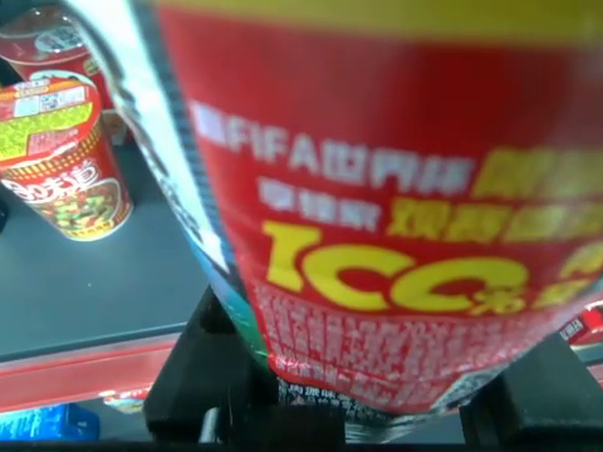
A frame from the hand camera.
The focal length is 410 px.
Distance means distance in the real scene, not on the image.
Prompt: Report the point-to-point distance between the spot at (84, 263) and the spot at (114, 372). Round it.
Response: 4 inches

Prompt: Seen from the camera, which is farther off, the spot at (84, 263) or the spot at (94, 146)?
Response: the spot at (84, 263)

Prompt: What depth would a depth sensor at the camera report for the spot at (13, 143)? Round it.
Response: 11 inches

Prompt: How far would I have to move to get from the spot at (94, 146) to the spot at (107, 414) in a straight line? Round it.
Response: 20 inches

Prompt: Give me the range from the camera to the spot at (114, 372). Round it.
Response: 12 inches

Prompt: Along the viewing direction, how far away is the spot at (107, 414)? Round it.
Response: 25 inches

